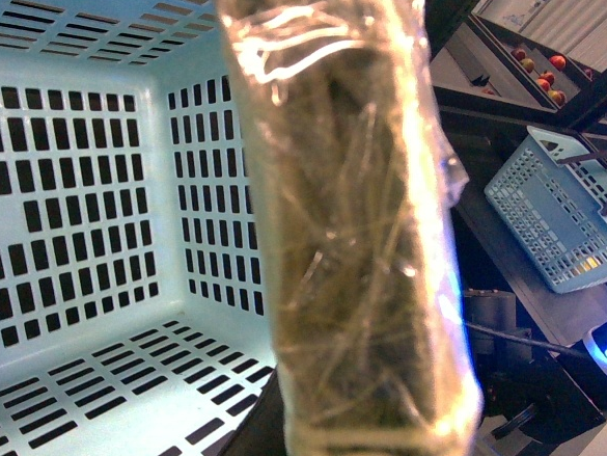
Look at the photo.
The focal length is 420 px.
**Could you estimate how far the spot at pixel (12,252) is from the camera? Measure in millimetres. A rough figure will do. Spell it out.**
two hundred seventy-seven millimetres

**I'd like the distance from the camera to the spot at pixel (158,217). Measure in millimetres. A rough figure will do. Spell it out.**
three hundred fifty-five millimetres

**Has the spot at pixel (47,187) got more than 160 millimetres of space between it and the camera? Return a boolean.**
true

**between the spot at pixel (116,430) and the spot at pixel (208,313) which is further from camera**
the spot at pixel (208,313)

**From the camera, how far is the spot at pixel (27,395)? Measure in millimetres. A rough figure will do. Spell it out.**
two hundred fifty-four millimetres

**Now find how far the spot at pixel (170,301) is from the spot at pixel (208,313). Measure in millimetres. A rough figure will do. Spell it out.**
thirty-nine millimetres

